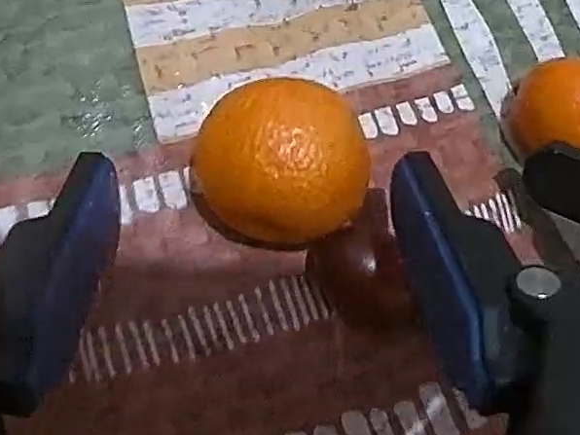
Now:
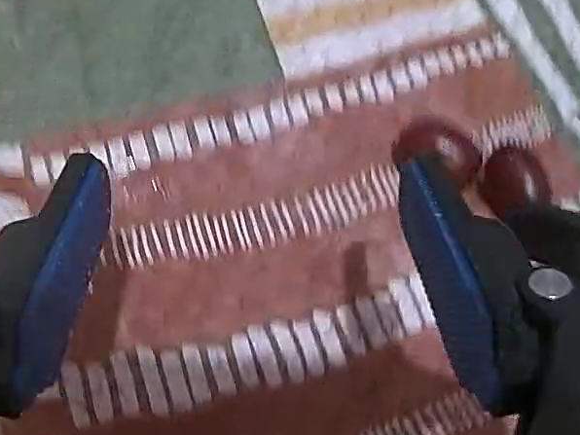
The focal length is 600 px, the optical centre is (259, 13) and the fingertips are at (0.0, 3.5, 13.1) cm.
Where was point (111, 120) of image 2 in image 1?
out of view
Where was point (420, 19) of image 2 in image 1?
[357, 55]
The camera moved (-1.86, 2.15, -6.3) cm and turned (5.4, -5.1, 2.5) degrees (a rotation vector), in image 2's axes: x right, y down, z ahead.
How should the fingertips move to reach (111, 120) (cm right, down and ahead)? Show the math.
Match in image 1: out of view, so can't triangulate
Depth by eye: about 18.5 cm
Right of the camera: about -4.7 cm
Down from the camera: about 3.4 cm
From the fingertips = (right, down, depth) - fingertips = (-4.7, 3.4, 18.5) - (0.0, 3.5, 13.1) = (-4.7, -0.1, 5.4) cm
If I closed now, would that point be between the fingertips? no
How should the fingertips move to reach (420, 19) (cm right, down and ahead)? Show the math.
Match in image 1: (357, 55)
Lens distortion: small
Corrected for the turn = (357, 55) rotated by (-5.4, 5.1, -2.5) degrees = (417, 108)
Disparity in y = 108 - 19 = 89 px
Pixels from centre = 108 - 13 = 95 px
Depth = (focal length * move down - pixels from centre * move ahead) / disparity = (600 * 2.15 - 95 * (-6.3)) / 89 = (1290 - (-598.5)) / 89 = 1888.5 / 89 = 21.2 cm
Right of the camera: about 5.9 cm
Down from the camera: about 0.2 cm
From the fingertips = (right, down, depth) - fingertips = (5.9, 0.2, 21.2) - (0.0, 3.5, 13.1) = (5.9, -3.3, 8.1) cm
If I closed now, would that point be between the fingertips? no
